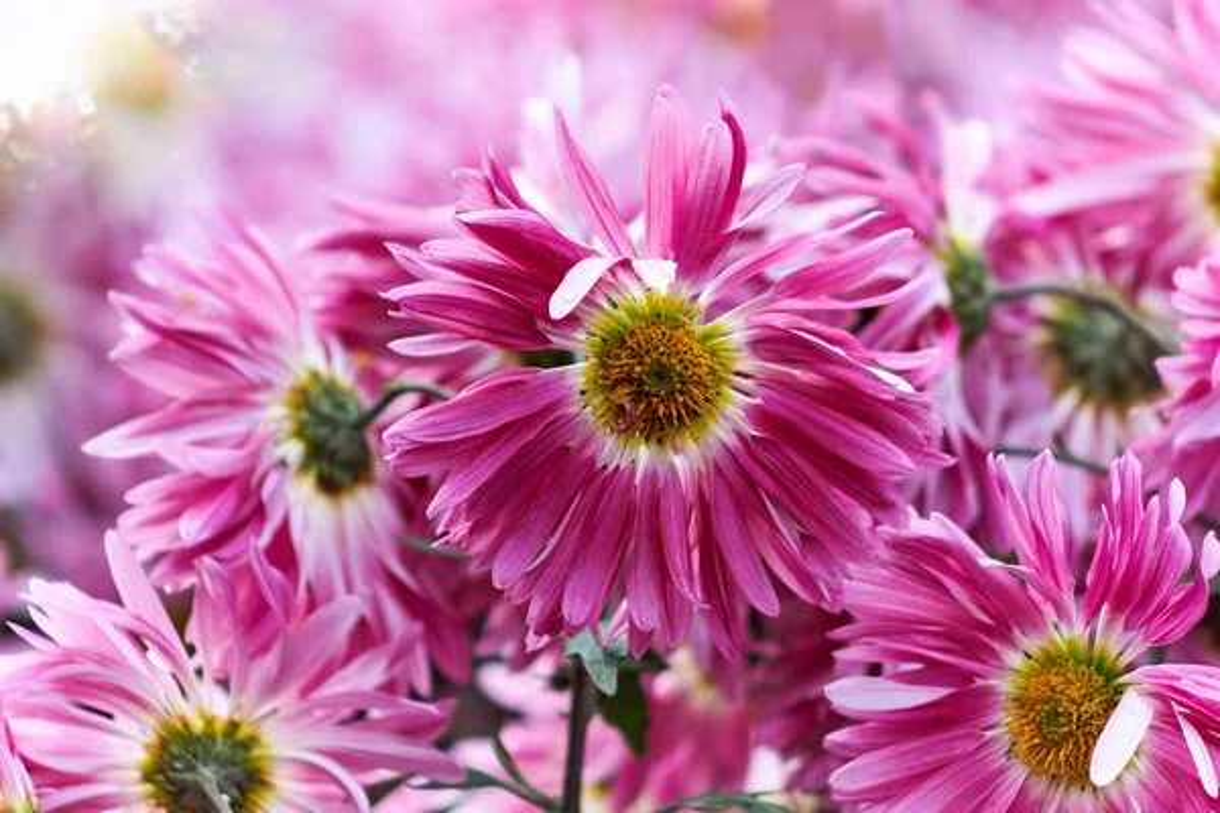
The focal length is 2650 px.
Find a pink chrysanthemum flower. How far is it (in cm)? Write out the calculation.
Position in the image: (655, 397)
Opposite edges: (460, 177), (834, 600)
Size in pixels = sqrt((834 - 460)^2 + (600 - 177)^2) = 565 px
Real size ≈ 6.1 cm
Distance from the camera = focal length * real size / size in pixels = 2650 * 6.1 / 565 = 28.6 cm
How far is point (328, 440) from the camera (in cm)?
32.6
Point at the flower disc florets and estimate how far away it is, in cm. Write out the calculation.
Position in the image: (657, 370)
Opposite edges: (629, 301), (688, 442)
Size in pixels = sqrt((688 - 629)^2 + (442 - 301)^2) = 153 px
Real size ≈ 1.7 cm
Distance from the camera = focal length * real size / size in pixels = 2650 * 1.7 / 153 = 29.4 cm
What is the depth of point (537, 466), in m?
0.290
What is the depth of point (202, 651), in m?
0.303
